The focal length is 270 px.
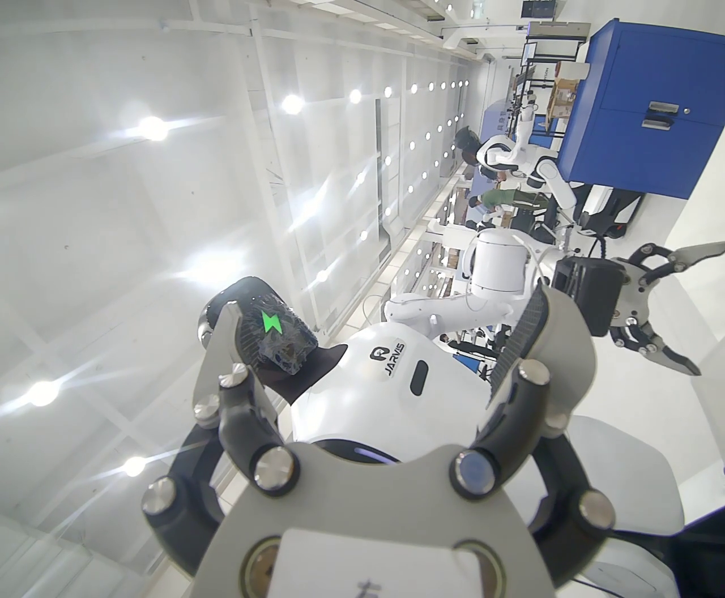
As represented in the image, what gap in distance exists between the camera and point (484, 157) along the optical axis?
1.98 metres

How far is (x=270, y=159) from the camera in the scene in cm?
398.5

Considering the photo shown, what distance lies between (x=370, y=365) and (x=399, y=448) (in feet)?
0.43

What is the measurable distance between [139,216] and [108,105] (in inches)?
42.96

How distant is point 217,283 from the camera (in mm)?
3634

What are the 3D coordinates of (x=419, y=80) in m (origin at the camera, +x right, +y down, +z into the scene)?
(1.133, -5.128, 6.601)

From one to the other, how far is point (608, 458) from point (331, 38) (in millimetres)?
6127

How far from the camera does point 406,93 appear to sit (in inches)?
250.41

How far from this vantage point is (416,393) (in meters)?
0.44

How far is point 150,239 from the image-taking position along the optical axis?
289.8 centimetres

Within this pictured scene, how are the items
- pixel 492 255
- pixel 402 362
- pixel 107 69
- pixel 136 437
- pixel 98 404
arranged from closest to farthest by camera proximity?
pixel 492 255
pixel 402 362
pixel 107 69
pixel 98 404
pixel 136 437

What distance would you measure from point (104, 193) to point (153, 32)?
5.737 feet

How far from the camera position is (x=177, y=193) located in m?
3.04

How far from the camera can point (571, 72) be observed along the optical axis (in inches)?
48.66

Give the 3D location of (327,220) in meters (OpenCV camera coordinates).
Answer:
(-0.861, -1.267, 5.143)

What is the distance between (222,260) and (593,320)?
4.09 metres

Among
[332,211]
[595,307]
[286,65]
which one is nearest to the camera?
[595,307]

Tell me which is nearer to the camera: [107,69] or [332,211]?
[107,69]

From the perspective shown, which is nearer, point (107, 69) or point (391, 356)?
point (391, 356)

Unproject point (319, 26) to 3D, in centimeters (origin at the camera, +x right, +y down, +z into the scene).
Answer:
(-90.9, -425.7, 418.0)

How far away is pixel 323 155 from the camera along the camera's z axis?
475.8 cm

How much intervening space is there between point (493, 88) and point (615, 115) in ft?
27.33

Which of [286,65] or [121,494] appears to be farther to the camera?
[286,65]
